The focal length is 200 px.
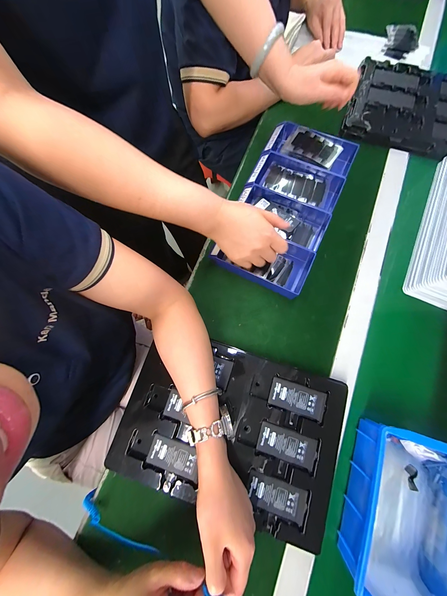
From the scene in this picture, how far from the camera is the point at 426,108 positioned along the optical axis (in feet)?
1.492

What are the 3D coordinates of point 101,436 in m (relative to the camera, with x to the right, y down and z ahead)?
(-0.258, 0.295, 0.433)

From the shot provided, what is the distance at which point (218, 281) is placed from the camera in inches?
15.96

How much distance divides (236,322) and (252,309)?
0.038 m

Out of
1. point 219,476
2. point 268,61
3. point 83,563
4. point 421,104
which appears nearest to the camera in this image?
point 219,476

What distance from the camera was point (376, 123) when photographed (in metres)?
0.457

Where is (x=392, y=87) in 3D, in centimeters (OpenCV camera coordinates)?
(39.2, -48.9, 47.3)

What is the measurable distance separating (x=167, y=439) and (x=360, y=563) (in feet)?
0.943

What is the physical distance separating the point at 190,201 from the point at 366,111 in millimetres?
516

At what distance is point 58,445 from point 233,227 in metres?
0.515

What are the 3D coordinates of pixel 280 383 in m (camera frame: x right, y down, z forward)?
(0.094, 0.141, 0.338)

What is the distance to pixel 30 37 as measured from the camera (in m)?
0.194

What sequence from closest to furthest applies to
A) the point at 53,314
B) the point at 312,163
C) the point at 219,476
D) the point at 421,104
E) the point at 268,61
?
the point at 53,314 < the point at 219,476 < the point at 268,61 < the point at 312,163 < the point at 421,104

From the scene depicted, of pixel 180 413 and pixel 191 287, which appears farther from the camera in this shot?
pixel 191 287

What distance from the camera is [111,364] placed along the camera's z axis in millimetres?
395

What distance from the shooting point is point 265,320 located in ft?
1.265

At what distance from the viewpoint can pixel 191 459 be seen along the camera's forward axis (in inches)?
12.41

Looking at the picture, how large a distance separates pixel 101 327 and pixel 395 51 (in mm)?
952

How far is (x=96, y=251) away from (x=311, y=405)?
37.0 centimetres

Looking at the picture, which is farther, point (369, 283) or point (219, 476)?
point (369, 283)

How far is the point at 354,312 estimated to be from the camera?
37.9 centimetres

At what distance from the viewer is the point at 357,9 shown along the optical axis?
2.035 ft

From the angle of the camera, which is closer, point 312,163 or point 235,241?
point 235,241
